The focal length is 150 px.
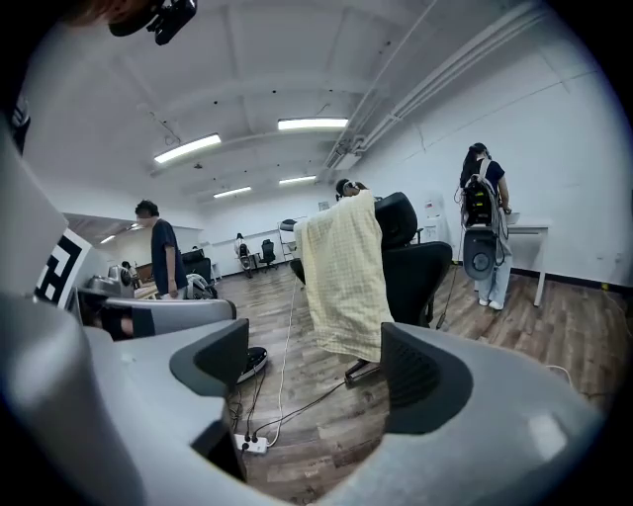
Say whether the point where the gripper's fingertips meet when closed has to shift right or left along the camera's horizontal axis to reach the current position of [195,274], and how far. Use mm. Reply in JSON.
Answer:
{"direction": "left", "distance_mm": 1557}

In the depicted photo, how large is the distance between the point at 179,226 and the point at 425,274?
5.449 m

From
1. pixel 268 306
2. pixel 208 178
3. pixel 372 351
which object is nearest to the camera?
pixel 372 351

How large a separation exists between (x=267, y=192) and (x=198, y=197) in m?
2.579

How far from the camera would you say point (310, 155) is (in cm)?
416.7

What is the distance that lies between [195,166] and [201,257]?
73.69 inches

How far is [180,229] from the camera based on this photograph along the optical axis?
3.957 metres

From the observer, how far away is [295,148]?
3.650 metres

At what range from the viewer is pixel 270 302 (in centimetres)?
241.2

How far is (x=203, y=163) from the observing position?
3.009 metres

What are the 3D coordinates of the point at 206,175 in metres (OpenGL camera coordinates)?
(-3.155, 2.185, -3.570)

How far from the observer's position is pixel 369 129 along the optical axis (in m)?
2.822

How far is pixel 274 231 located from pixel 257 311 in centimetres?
374.3

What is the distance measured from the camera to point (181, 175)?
10.009ft

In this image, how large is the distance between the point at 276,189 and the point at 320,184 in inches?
68.76

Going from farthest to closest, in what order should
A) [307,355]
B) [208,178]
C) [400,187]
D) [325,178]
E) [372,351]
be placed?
[325,178], [208,178], [400,187], [307,355], [372,351]

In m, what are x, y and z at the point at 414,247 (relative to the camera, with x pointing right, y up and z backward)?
(0.240, 0.005, -0.313)

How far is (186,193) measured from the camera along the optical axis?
3.837 m

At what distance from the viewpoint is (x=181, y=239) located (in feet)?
12.992

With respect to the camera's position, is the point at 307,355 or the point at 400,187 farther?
the point at 400,187

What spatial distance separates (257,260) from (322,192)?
3.656 m

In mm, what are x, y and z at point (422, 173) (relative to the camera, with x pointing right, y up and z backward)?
(2033, 1419, -2235)

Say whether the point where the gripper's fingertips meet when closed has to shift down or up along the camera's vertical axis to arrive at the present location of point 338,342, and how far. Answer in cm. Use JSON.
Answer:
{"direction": "down", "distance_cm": 8.7}

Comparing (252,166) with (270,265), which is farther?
(270,265)

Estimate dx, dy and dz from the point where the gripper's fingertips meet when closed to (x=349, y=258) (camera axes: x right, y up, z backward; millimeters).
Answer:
(57, 41, -96)

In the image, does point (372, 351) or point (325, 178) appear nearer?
point (372, 351)

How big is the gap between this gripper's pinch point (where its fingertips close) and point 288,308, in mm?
2164
